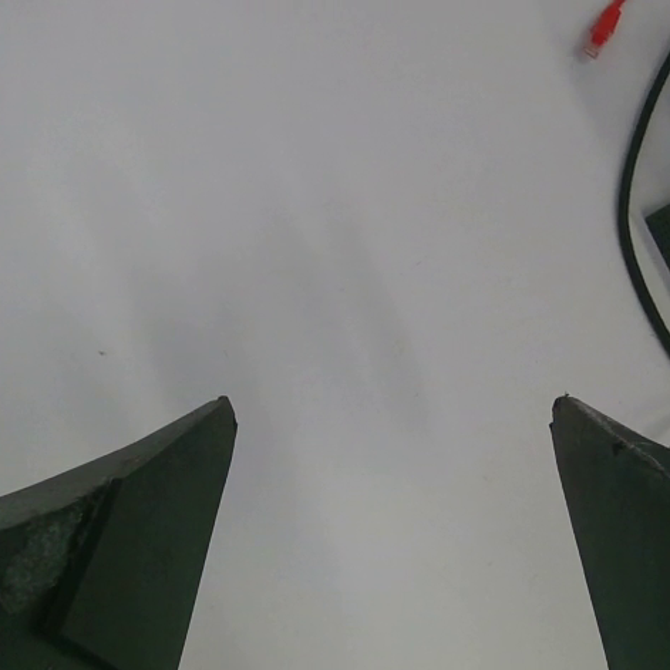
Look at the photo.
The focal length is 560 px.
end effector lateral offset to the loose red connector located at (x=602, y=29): Right 5.4 inches
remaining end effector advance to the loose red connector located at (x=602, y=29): 12.1 inches
